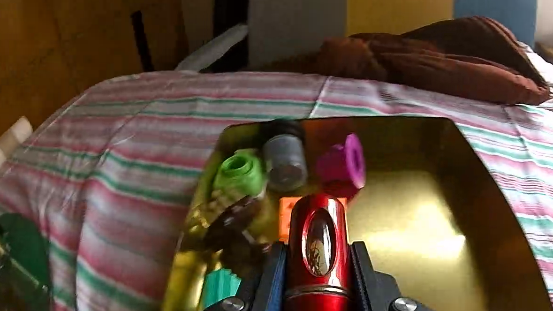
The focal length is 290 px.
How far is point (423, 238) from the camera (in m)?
0.265
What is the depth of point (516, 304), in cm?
18.5
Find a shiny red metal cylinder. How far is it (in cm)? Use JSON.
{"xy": [317, 303], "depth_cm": 8.6}
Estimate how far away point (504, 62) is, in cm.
50.3
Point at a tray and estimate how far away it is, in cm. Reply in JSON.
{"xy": [435, 221], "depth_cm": 27.8}
